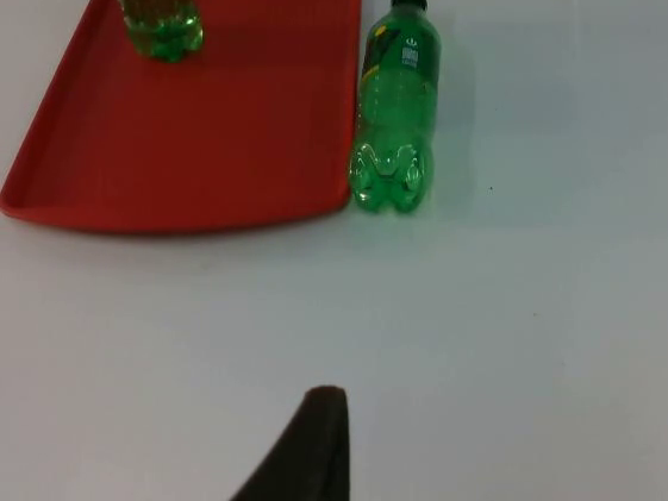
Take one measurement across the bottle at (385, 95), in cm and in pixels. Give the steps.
Physical size ≈ 5.7 cm
Edge pixels: (358, 94), (436, 99)
Size in pixels = √((436 − 358)² + (99 − 94)²) = 78 px
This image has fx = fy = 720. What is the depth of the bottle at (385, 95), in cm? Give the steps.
Distance from the camera = focal length × physical size ÷ size in pixels = 720 × 5.7 ÷ 78 = 52.6 cm
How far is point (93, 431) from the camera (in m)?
0.42
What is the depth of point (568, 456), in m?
0.40
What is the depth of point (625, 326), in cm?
44.7
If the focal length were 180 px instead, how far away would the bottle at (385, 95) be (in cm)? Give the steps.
Distance from the camera = focal length × physical size ÷ size in pixels = 180 × 5.7 ÷ 78 = 13.2 cm
